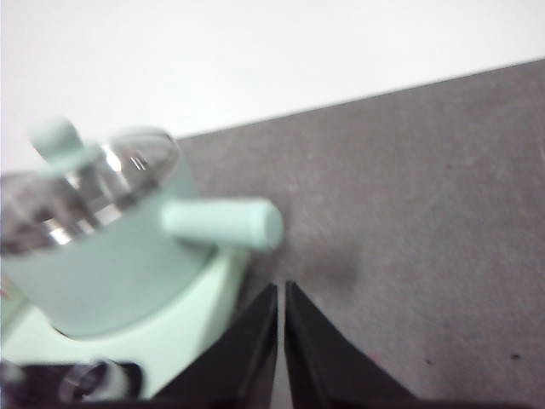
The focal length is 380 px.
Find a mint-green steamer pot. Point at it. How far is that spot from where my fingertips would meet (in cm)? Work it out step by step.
Where the fingertips would meet: at (282, 295), depth ≈ 12.3 cm
Mint-green steamer pot: at (108, 232), depth ≈ 24.9 cm
Ahead = object depth - fingertip depth = 24.9 - 12.3 = 12.6 cm
Right of the fingertips ≈ -11.1 cm
Down from the fingertips ≈ -1.1 cm
Total distance = √(ahead² + right² + down²) = √(12.6² + (-11.1)² + (-1.1)²) = 16.8 cm
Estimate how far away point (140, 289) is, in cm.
27.3
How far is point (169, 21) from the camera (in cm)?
68.2
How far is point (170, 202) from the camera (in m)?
0.276
